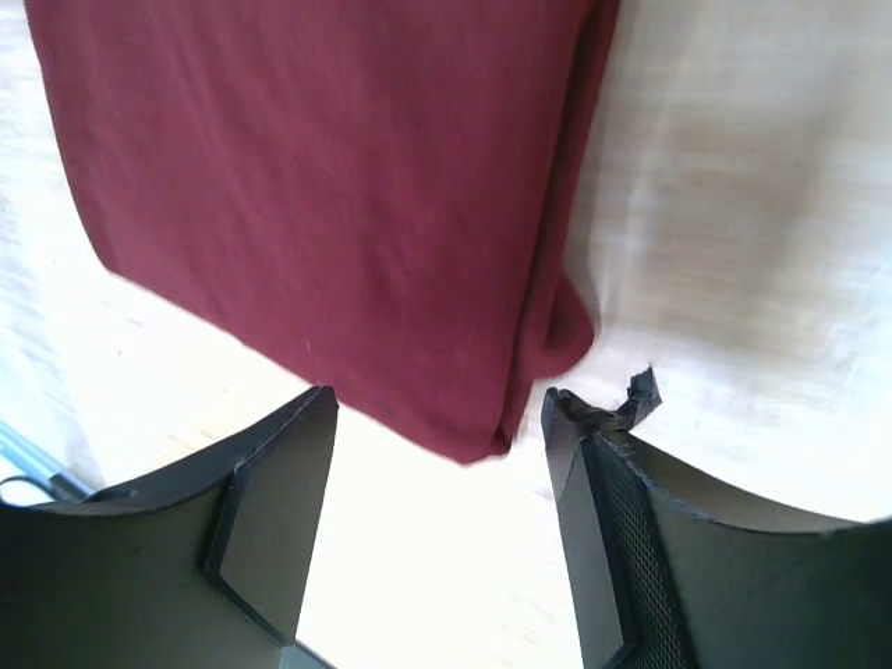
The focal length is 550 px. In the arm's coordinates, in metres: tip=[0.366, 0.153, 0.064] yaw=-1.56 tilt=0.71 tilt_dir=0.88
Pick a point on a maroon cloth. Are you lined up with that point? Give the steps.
Maroon cloth: at (339, 177)
Going straight down, the gripper lands at: (488, 360)
Error right in the picture ≈ -0.051 m
Error up in the picture ≈ 0.052 m
Picture right, in the arm's axes = (cos(yaw), sin(yaw)) = (cos(-1.56), sin(-1.56)) = (0.011, -1.000)
Picture up, in the arm's axes = (-sin(yaw), cos(yaw)) = (1.000, 0.011)
Move = error right * picture right + error up * picture up = -0.051 * (0.011, -1.000) + 0.052 * (1.000, 0.011) = (0.051, 0.052) m
Target = tip + move = (0.366, 0.153) + (0.051, 0.052) = (0.417, 0.205) m
Distance to move = sqrt(0.051^2 + 0.052^2) = 0.073 m
Lined up (within 0.02 m)? 0.073 >= 0.02, so no
